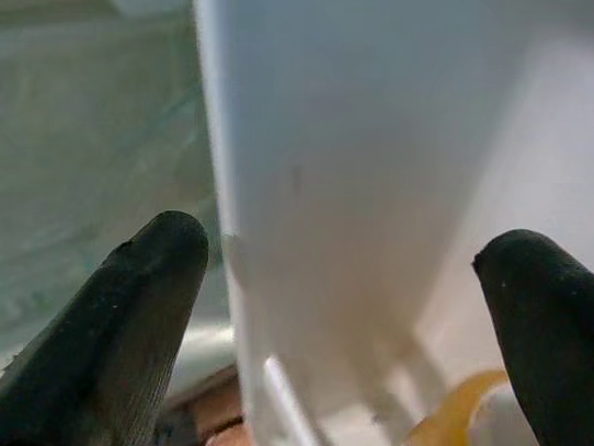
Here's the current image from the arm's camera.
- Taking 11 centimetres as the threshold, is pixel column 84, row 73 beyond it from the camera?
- yep
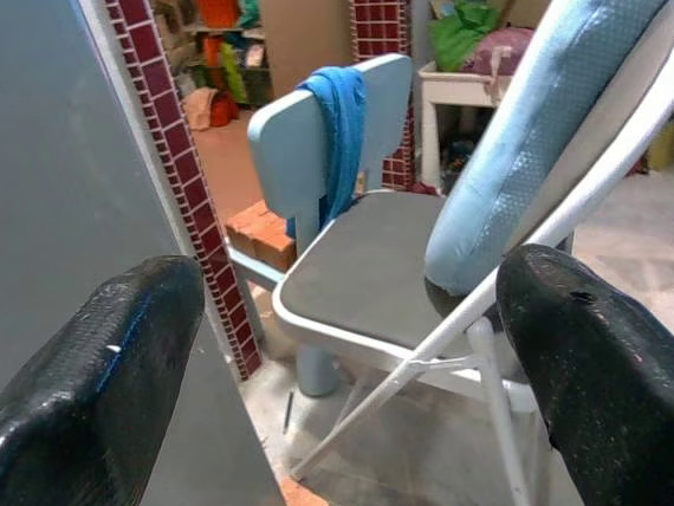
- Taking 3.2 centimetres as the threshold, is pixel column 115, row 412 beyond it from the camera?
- yep
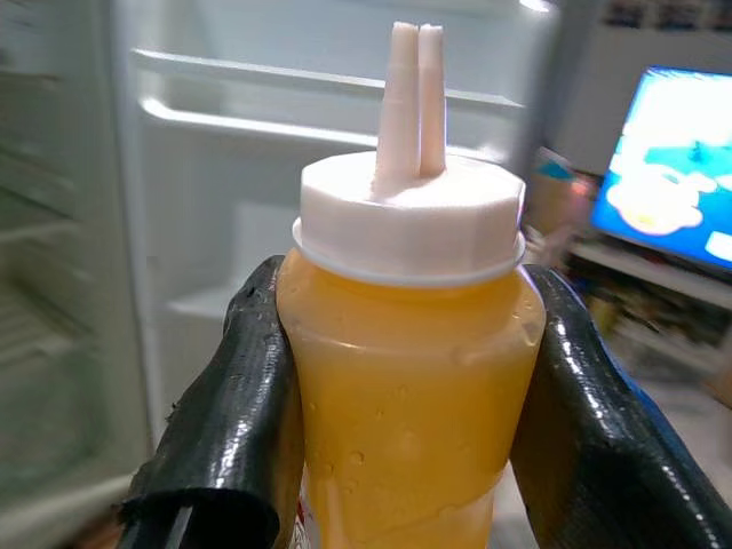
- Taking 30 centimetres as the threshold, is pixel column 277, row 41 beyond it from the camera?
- yep
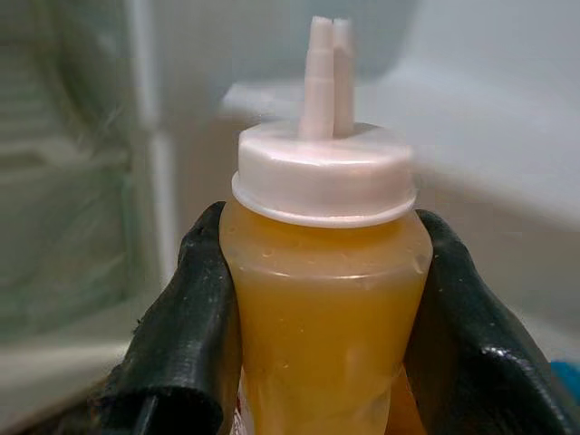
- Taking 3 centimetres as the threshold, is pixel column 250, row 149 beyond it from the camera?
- yep
